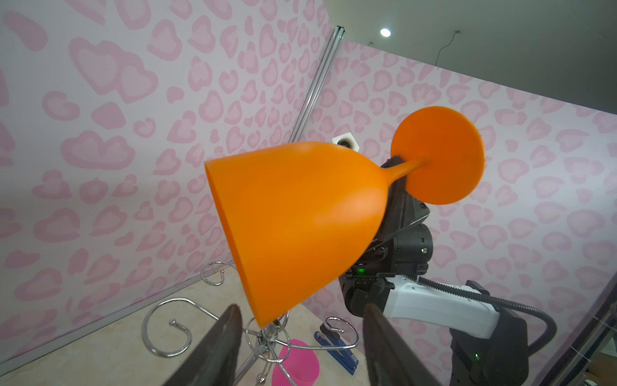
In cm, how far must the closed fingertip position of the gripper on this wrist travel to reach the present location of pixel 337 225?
4.2

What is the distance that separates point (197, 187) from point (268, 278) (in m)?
0.573

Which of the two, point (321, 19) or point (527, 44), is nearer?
point (321, 19)

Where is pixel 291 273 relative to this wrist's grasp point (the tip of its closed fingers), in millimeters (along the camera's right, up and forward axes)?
(-3, 17, 2)

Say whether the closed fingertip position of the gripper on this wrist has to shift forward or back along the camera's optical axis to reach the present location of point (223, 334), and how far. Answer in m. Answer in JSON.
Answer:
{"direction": "back", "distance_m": 0.019}

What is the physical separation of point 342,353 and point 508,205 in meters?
0.665

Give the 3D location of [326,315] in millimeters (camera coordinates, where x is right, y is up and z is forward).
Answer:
(106, -465, 877)

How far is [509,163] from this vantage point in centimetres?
65.4

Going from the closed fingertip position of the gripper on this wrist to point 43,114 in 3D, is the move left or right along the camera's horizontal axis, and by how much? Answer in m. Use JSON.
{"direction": "left", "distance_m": 0.363}

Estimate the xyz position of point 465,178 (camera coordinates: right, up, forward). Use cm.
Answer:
(12.0, 1.0, 15.6)

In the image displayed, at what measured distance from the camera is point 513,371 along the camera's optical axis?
1.003 ft

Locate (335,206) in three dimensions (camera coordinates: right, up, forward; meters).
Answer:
(0.017, -0.006, 0.107)

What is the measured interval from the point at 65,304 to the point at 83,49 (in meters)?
0.447

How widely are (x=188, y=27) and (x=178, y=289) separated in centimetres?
64.5

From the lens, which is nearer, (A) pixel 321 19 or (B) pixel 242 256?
(B) pixel 242 256

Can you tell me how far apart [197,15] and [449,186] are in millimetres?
517

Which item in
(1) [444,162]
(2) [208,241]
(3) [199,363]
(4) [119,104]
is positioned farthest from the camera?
(2) [208,241]

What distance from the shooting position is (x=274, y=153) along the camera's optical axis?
110 mm

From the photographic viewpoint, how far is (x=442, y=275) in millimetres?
722

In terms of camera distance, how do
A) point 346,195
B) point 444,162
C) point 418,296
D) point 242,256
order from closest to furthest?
point 242,256
point 346,195
point 444,162
point 418,296

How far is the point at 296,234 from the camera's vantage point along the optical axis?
9.5cm

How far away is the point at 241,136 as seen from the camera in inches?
25.84

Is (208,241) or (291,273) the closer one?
(291,273)

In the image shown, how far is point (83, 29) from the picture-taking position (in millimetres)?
306

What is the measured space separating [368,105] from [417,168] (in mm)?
709

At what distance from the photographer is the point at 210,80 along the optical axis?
0.501 m

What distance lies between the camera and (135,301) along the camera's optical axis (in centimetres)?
57.6
